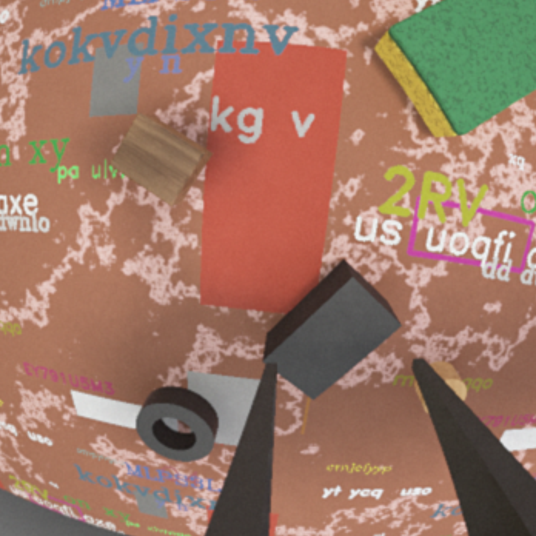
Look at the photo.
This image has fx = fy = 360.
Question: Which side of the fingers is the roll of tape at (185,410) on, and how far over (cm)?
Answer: 9.1 centimeters left, more or less.

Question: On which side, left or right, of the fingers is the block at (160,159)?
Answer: Left for the block at (160,159).

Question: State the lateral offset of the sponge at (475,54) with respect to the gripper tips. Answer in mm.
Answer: Maybe 57 millimeters right.

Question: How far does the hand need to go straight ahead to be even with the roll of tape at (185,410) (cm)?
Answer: It's 3.7 centimeters.

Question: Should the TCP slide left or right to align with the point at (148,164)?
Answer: Should be left.

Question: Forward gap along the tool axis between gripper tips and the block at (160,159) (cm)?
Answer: Something like 3.6 centimeters.

